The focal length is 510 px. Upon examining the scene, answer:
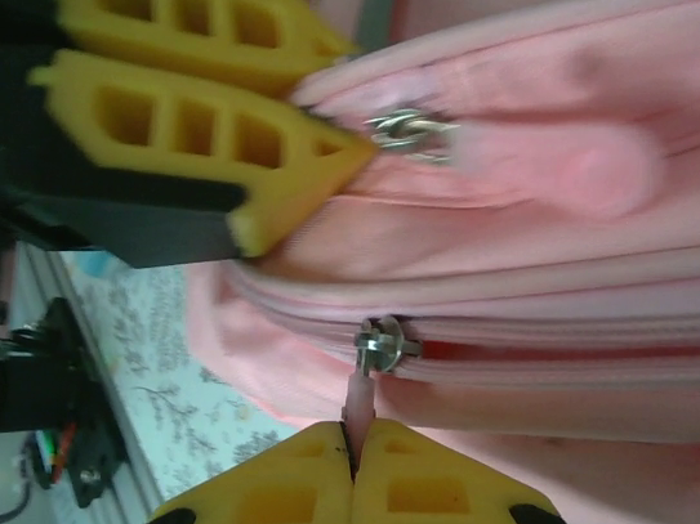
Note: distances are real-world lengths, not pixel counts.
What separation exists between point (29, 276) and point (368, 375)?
607mm

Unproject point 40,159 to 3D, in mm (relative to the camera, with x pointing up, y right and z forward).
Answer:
(17, -50, 80)

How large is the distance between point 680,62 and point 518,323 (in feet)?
0.163

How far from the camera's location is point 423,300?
0.305ft

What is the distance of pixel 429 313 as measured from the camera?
94mm

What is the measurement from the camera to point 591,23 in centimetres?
7.9

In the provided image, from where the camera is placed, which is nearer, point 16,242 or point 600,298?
point 600,298

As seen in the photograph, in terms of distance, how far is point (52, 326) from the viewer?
0.482 meters

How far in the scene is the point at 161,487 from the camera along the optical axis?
1.191 feet

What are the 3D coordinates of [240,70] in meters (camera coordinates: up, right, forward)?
(0.039, -0.022, 0.100)

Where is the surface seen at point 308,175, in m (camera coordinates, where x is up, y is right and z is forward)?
(0.018, -0.008, 0.103)

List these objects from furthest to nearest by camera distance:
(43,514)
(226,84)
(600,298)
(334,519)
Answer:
(43,514) → (226,84) → (600,298) → (334,519)

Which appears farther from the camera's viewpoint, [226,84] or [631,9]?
[226,84]

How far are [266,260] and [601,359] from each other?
72 millimetres

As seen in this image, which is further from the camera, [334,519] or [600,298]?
[600,298]

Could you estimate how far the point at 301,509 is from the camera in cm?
7.2

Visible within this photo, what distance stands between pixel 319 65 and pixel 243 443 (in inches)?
10.59

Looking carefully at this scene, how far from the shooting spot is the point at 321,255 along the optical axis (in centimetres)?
11.0

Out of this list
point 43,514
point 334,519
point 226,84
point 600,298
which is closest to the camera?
point 334,519

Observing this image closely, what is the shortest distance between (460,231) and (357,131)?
3.1 centimetres

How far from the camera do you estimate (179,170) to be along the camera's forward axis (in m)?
0.090

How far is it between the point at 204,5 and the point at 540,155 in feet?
0.239

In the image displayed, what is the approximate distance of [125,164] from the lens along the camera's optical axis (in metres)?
0.086
